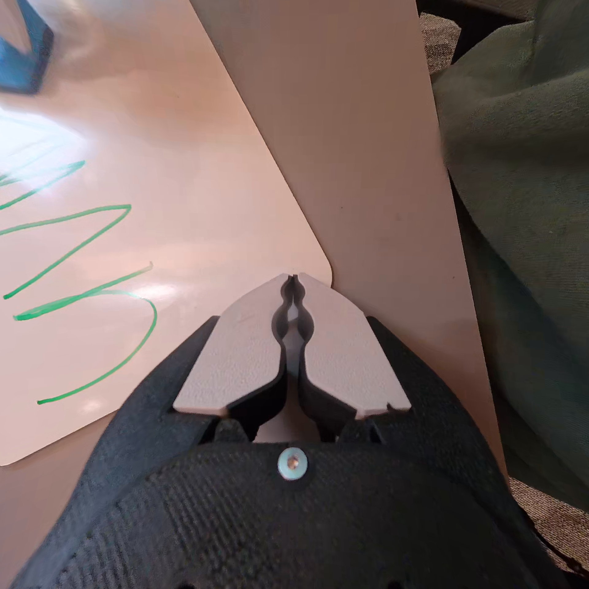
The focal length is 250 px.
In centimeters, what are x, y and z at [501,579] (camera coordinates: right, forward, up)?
(3.1, 3.7, -4.3)

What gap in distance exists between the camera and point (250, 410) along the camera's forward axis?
0.220 feet

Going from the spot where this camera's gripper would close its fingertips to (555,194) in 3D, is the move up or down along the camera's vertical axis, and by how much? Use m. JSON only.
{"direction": "up", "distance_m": 0.037}

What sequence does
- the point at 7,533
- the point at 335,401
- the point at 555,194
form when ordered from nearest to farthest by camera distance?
the point at 335,401, the point at 555,194, the point at 7,533

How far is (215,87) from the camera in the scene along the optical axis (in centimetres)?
16.1

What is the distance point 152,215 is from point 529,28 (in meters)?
0.271

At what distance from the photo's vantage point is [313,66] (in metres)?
0.162

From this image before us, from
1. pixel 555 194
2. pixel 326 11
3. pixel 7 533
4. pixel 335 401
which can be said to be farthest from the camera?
pixel 326 11

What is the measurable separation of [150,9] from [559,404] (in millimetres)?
338

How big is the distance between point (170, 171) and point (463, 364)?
0.698ft

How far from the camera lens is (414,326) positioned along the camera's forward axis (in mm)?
146

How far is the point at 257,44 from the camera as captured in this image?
0.536 ft

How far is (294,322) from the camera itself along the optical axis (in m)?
0.147

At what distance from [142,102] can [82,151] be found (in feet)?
0.163

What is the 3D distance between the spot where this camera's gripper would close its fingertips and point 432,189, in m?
0.103

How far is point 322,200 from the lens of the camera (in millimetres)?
154

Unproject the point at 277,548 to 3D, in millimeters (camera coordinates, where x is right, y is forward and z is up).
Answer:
(-3, 40, -41)

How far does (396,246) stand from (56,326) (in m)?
0.210

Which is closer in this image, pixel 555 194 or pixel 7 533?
pixel 555 194

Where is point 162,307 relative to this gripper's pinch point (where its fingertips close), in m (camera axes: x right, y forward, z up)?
(-0.079, 0.004, -0.017)

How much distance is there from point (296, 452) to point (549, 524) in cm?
135.1

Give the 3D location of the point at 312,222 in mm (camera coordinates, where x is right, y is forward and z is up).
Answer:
(11, 152, 44)

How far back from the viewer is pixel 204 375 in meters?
0.072

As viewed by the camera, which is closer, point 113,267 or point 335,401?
point 335,401

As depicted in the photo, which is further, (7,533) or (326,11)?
(326,11)

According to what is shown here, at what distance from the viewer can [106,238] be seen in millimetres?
152

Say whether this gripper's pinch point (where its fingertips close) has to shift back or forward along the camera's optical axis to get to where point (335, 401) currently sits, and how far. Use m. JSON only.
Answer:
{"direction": "back", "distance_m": 0.078}
